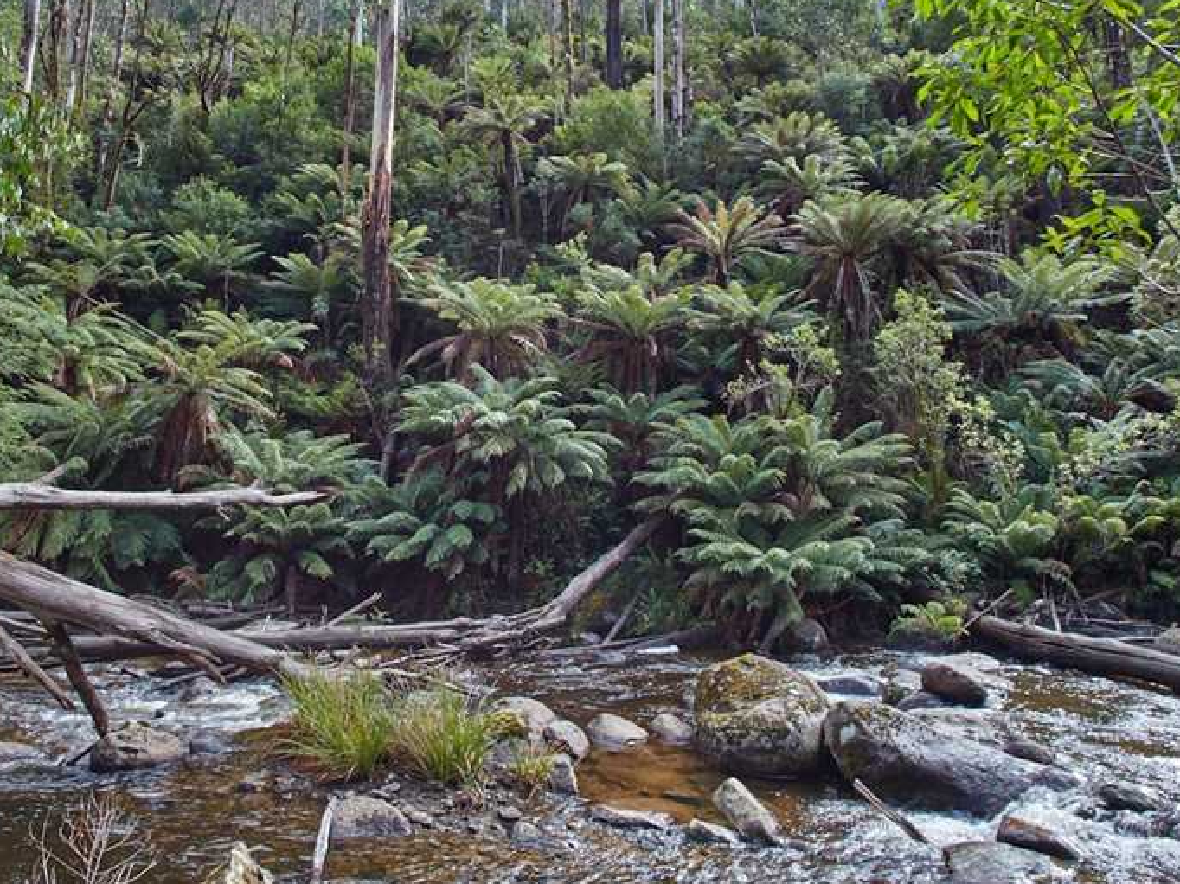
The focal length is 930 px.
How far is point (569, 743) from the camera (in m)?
5.793
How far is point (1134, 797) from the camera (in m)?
4.793
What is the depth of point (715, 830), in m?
4.562
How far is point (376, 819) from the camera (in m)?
4.613
